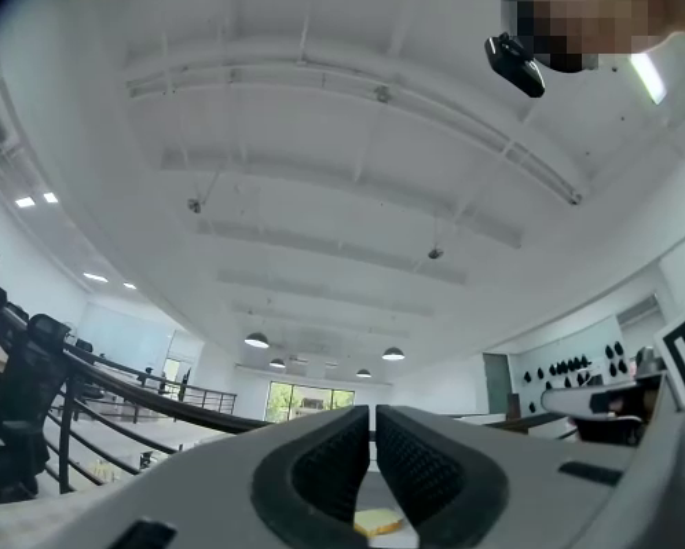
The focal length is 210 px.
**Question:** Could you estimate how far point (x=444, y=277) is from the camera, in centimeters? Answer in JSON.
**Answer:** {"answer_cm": 391.8}

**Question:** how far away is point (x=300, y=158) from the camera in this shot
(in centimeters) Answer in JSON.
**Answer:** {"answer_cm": 249.5}

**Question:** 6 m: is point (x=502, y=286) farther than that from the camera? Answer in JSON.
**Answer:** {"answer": false}

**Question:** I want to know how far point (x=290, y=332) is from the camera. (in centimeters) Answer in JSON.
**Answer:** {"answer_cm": 643.7}

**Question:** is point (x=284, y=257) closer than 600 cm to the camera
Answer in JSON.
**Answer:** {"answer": true}

